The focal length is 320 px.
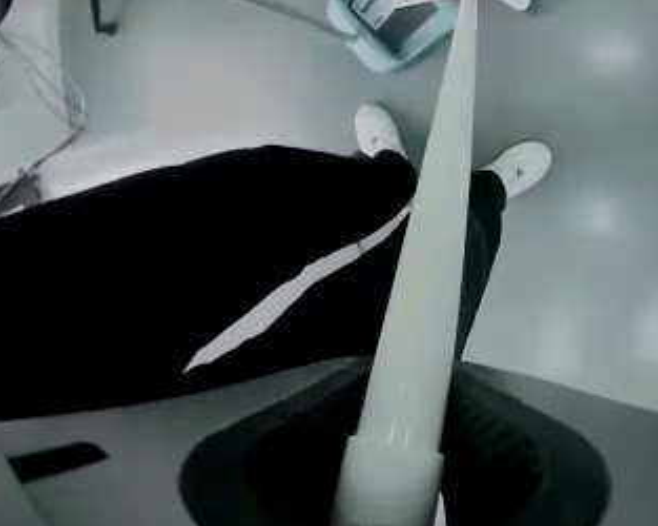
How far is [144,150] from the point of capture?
1.212 metres

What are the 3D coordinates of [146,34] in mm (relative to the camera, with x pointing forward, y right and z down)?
(937, -718, -786)

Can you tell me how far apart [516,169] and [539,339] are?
23.01 inches

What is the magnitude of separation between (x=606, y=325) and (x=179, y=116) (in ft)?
5.174

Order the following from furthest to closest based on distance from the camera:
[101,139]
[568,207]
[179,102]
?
[101,139] → [179,102] → [568,207]

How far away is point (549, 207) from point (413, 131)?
1.329ft

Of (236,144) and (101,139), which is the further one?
(101,139)

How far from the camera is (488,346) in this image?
96.4cm

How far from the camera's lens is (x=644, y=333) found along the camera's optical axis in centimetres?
70.6

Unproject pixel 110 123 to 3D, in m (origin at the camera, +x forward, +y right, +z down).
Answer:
(1.248, -1.012, -0.571)

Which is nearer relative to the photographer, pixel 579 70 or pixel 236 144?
pixel 579 70

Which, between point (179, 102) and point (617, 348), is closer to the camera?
point (617, 348)

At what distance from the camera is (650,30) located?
34.8 centimetres

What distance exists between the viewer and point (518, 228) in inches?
28.84

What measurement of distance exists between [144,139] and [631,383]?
207.0 cm

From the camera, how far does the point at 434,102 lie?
2.179ft

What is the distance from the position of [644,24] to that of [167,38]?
1.409 metres

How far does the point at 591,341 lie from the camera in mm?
797

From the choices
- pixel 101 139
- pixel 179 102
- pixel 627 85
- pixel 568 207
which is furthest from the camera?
pixel 101 139

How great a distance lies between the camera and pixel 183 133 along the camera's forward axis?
1.066 metres

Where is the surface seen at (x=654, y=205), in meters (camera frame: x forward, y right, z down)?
(0.534, 0.809, -0.108)

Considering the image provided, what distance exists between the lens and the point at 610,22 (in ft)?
1.267

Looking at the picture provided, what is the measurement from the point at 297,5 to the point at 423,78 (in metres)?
0.401
